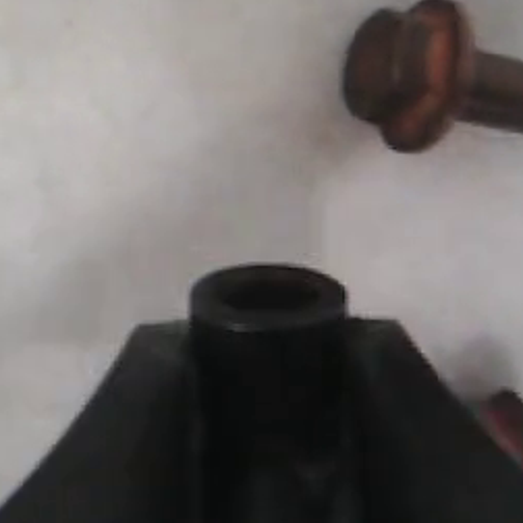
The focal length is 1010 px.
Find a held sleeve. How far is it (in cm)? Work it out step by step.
Pixel: (270, 486)
Edges: (202, 437), (347, 434)
Size in the image = √((347 − 202)² + (437 − 434)²) = 145 px
Physical size ≈ 1.5 cm
Depth = focal length × physical size / size in the image = 1010 × 1.5 / 145 = 10.4 cm
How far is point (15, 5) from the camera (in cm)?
11.2
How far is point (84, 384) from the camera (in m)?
0.12
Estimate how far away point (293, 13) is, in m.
0.12
